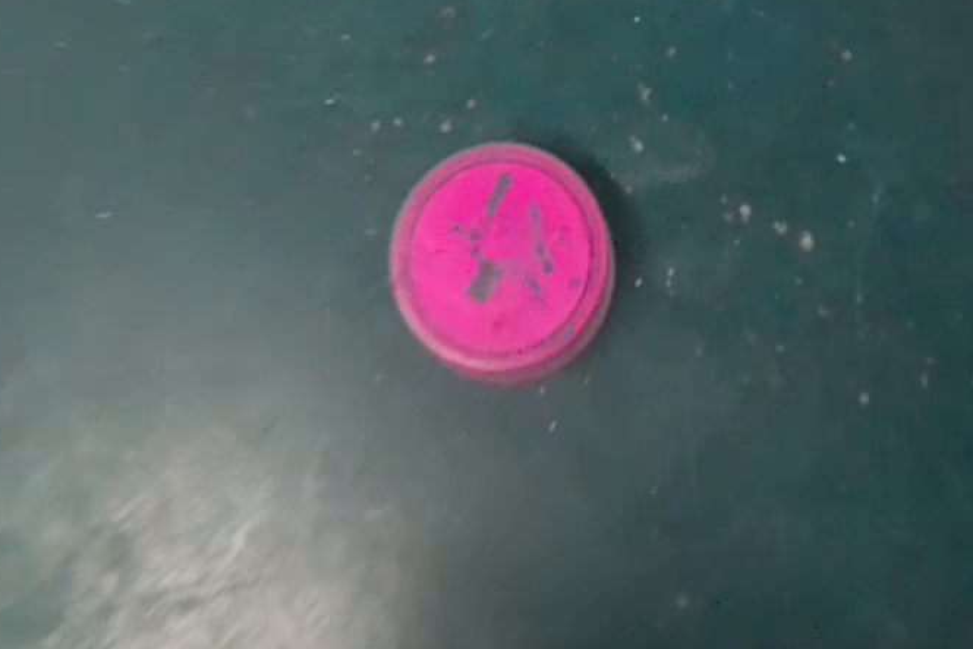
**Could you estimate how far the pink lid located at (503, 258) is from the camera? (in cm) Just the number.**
14.9

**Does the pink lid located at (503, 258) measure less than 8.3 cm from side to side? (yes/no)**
yes

